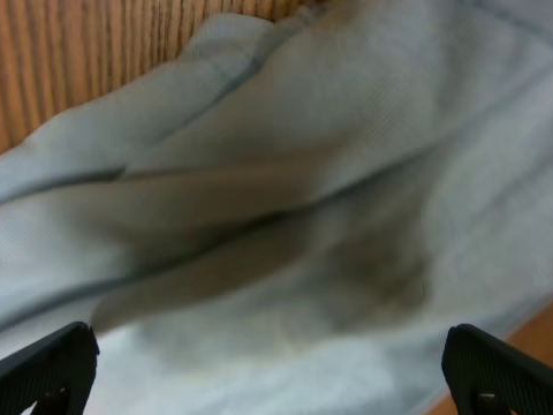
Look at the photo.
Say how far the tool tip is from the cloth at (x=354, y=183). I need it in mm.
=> The gap is 48 millimetres.
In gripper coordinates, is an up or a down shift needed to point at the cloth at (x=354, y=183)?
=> Go up.
